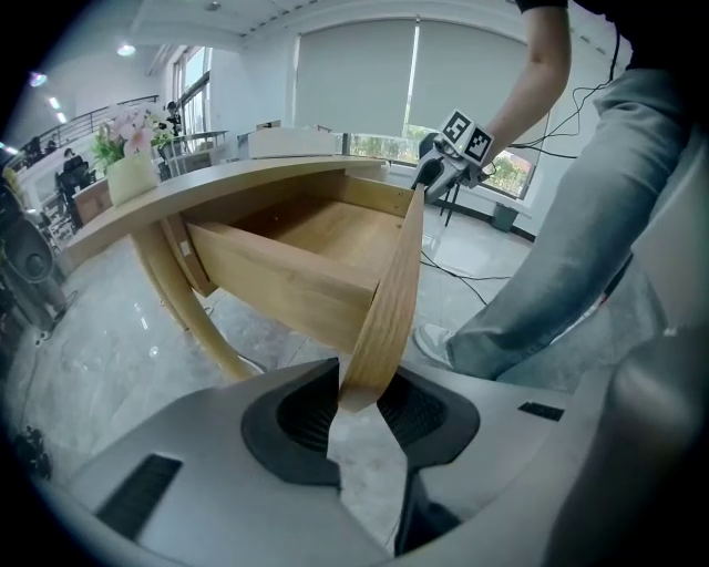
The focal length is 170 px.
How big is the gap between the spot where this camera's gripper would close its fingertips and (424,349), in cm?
45.0

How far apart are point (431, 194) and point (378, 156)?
95.20 inches

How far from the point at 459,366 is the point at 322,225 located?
47.5 centimetres

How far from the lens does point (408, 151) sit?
1888 mm

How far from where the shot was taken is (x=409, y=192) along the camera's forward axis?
1.114 ft

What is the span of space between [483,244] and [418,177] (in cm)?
128.5

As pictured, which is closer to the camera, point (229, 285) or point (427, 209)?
point (229, 285)

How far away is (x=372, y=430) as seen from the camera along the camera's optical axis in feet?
1.057

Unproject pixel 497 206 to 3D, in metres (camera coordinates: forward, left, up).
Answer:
(1.572, -1.716, 0.895)

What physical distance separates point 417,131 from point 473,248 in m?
1.792

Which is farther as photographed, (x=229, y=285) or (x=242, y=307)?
(x=242, y=307)

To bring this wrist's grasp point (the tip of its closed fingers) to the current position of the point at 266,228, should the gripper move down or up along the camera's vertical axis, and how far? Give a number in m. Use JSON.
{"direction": "up", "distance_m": 0.135}

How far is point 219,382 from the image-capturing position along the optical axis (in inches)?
14.00

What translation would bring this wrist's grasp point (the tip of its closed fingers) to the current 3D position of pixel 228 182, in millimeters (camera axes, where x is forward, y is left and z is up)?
(11, 127, 146)

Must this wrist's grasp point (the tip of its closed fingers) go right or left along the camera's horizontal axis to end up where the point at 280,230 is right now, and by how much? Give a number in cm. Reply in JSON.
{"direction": "left", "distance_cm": 12.1}

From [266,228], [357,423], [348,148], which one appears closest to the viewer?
[266,228]

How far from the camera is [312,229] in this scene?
253mm

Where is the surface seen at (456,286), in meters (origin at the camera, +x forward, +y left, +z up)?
(0.748, -0.493, -0.029)

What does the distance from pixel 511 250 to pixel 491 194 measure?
87.0 cm

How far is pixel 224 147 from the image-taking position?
229.9cm

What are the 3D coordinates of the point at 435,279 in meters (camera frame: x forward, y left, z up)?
(0.774, -0.390, 0.003)

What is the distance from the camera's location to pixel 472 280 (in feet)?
2.612

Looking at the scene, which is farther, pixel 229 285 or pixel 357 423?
pixel 357 423

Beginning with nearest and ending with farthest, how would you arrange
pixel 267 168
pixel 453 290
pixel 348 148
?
pixel 267 168, pixel 453 290, pixel 348 148

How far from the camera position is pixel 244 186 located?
0.451 feet

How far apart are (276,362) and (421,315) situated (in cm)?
51.9

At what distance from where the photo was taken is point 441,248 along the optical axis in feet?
3.408
